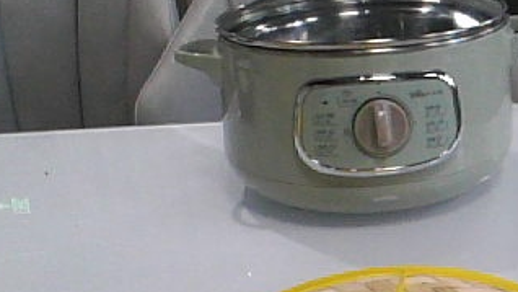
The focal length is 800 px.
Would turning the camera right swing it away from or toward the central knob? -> Toward.
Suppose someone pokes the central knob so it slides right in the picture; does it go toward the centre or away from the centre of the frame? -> Away from the centre.
